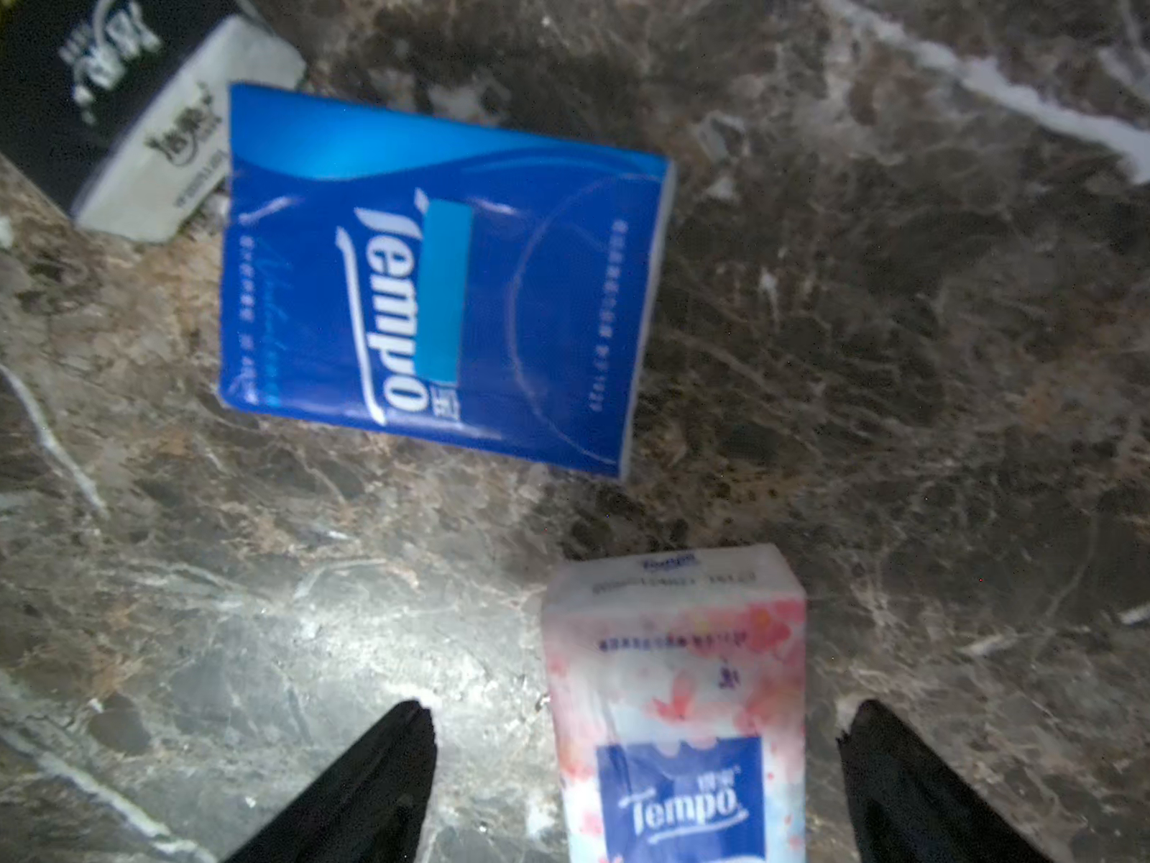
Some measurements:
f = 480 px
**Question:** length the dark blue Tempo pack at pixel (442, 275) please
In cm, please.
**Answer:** That's around 7.2 cm.

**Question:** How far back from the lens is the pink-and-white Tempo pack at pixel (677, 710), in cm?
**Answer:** It's about 9.7 cm away.

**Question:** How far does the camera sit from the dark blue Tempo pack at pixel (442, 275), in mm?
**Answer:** Roughly 82 mm.

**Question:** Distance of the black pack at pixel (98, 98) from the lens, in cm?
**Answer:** Maybe 8.5 cm.

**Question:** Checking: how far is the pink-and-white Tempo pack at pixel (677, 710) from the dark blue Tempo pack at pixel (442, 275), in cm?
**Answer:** About 8.8 cm apart.

